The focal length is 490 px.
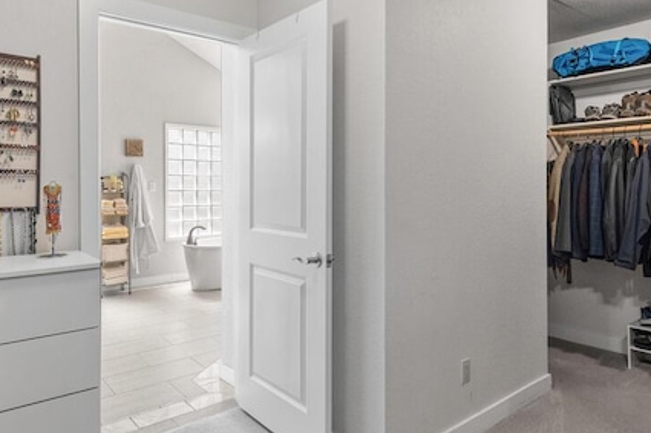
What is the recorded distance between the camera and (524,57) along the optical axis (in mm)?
2868

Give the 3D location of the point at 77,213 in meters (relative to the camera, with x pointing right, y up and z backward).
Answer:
(-1.11, 0.01, -2.16)

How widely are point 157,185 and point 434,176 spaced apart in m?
4.81

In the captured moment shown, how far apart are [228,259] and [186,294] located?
296cm

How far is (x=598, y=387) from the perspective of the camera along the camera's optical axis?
3.16m

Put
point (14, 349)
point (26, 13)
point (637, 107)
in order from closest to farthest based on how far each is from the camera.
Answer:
point (14, 349), point (26, 13), point (637, 107)

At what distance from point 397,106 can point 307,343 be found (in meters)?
1.14

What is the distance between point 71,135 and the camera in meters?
2.15

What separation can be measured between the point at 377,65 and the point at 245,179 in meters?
0.98

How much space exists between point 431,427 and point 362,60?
1.72m

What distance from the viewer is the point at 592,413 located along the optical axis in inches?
110

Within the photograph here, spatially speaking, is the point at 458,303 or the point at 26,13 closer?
the point at 26,13

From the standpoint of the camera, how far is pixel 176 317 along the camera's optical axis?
15.6ft

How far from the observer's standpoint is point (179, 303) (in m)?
5.33

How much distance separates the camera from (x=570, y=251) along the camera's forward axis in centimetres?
358

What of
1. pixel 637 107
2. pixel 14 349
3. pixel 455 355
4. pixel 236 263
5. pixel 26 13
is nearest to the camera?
pixel 14 349

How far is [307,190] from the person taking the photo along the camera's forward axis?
2.23 metres

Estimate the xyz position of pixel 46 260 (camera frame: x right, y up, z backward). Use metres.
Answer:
(-1.09, -0.17, -1.87)

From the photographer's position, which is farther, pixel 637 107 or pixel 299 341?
pixel 637 107

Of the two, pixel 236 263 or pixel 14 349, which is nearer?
pixel 14 349

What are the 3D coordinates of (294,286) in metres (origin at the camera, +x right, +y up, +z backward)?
(-0.15, -0.33, -2.32)

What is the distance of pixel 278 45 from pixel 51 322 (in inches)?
62.1

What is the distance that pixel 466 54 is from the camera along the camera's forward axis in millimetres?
2481
